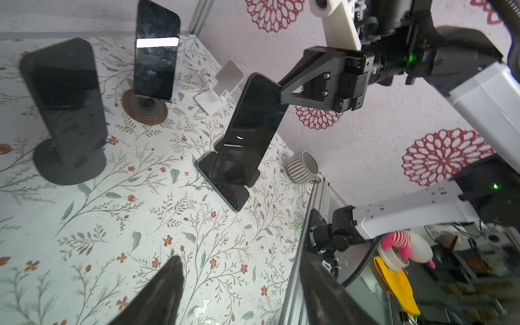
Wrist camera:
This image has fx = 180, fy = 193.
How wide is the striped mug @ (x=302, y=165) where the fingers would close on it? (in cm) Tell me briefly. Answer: The striped mug @ (x=302, y=165) has a width of 10.9 centimetres.
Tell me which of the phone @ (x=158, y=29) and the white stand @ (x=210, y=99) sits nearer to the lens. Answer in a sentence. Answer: Comparing the phone @ (x=158, y=29) with the white stand @ (x=210, y=99), the nearer to the camera is the phone.
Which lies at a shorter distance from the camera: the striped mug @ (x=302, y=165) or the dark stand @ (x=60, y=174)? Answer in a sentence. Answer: Of the dark stand @ (x=60, y=174) and the striped mug @ (x=302, y=165), the one nearer the lens is the dark stand.
